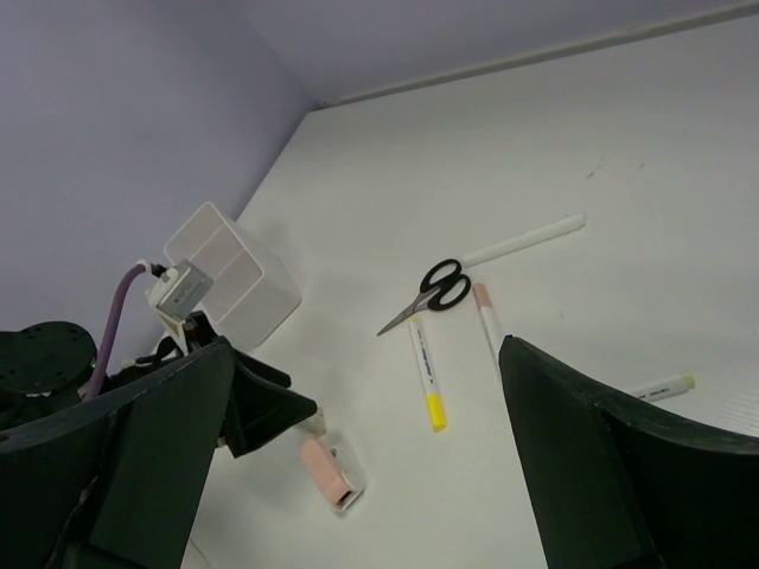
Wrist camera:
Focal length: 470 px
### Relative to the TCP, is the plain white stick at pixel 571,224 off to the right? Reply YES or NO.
YES

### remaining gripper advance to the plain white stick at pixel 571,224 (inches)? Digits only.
9.3

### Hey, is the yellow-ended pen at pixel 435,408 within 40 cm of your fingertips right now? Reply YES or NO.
YES

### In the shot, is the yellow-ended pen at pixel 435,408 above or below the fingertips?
below

